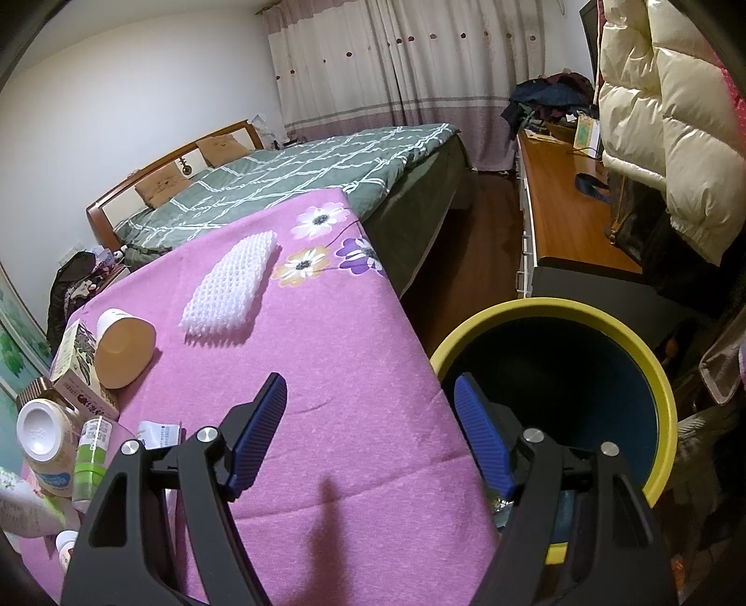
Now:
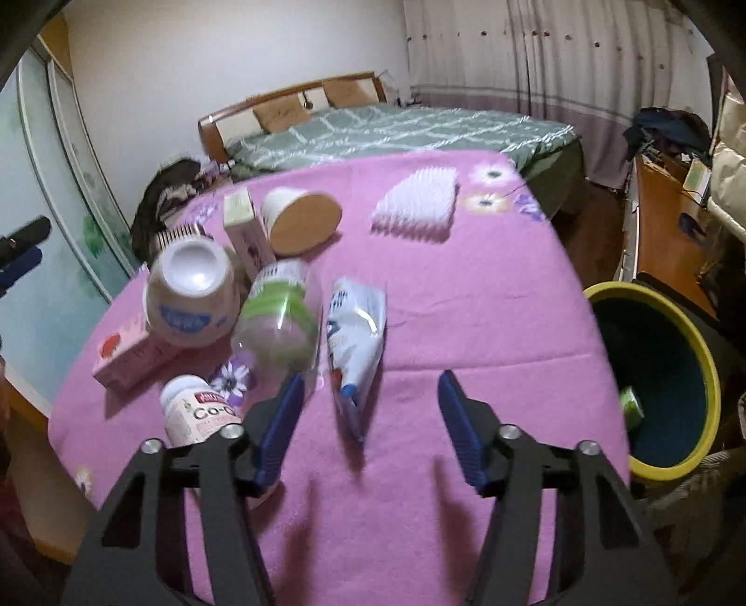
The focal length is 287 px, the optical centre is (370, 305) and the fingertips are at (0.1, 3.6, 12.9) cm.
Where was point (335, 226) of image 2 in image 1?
[153, 343]
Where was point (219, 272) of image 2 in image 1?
[56, 432]
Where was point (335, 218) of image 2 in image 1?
[150, 336]
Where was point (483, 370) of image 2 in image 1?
[271, 520]
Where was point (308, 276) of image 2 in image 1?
[109, 432]
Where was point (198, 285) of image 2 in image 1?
[44, 449]
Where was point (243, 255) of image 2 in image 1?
[77, 405]
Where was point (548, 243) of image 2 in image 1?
[368, 305]
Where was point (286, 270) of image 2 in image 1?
[89, 432]
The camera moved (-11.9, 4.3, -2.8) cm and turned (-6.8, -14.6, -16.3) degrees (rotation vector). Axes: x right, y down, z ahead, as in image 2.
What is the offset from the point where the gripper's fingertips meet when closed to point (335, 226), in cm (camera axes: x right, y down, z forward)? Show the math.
Same point in image 1: (153, 343)
Lens distortion: too large to triangulate
Depth: about 30.3 cm
Right of the camera: about -3.8 cm
Down from the camera: about -8.7 cm
From the fingertips = (right, down, depth) - fingertips = (-3.8, -8.7, 30.3) - (0.1, 3.6, 12.9) = (-3.9, -12.3, 17.4) cm
Would the fingertips close on that exact spot? no
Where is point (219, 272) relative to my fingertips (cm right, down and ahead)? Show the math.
Same point in image 1: (56, 432)
Lens distortion: too large to triangulate
Depth: about 19.7 cm
Right of the camera: about -11.6 cm
Down from the camera: about -2.6 cm
From the fingertips = (right, down, depth) - fingertips = (-11.6, -2.6, 19.7) - (0.1, 3.6, 12.9) = (-11.7, -6.2, 6.8) cm
Would the fingertips close on that exact spot? no
